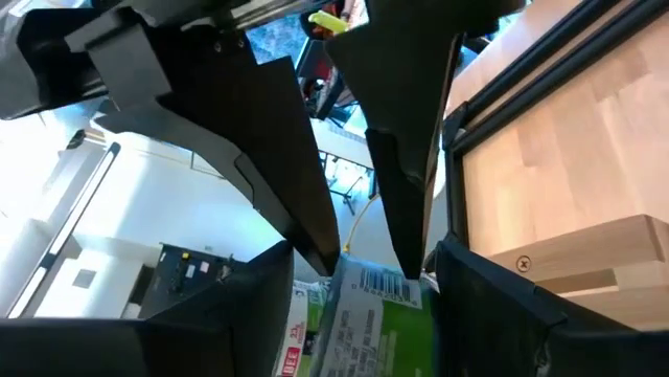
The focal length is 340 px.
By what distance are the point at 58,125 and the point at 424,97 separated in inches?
156.45

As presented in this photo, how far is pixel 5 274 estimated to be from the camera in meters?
2.763

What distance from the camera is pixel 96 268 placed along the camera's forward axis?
320.9 cm

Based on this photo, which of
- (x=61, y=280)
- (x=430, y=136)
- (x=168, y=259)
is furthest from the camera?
(x=61, y=280)

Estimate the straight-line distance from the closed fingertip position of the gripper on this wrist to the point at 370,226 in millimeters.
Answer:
2504

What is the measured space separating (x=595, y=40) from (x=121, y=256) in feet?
13.202

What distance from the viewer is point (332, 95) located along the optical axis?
6.606 ft

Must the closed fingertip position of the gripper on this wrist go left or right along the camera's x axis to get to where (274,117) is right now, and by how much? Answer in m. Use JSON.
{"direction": "left", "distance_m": 0.029}

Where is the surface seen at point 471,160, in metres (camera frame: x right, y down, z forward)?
(0.201, -0.047, 0.505)

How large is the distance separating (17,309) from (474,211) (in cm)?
357.1

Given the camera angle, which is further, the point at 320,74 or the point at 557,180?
the point at 320,74

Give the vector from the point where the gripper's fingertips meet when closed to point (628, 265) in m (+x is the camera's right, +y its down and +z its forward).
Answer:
(0.105, 0.010, 0.023)

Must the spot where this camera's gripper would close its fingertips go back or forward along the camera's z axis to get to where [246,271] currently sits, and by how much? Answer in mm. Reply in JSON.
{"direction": "back", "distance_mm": 34}

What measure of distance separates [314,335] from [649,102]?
1.150 ft

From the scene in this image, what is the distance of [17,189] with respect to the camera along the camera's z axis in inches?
109.81

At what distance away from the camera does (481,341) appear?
80 mm

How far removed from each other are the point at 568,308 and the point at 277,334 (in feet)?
0.198

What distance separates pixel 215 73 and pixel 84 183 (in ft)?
13.167

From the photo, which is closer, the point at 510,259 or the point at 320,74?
the point at 510,259

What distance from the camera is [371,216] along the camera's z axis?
2.657 metres

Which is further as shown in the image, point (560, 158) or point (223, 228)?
point (223, 228)

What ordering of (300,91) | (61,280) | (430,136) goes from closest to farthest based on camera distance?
(430,136) → (300,91) → (61,280)

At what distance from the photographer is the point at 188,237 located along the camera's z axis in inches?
136.65

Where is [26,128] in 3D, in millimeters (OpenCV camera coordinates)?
(-2490, -512, 2678)

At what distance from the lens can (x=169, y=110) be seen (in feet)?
0.247

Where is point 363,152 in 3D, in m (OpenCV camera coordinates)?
(0.137, -0.212, 1.806)

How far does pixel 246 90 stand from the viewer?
91mm
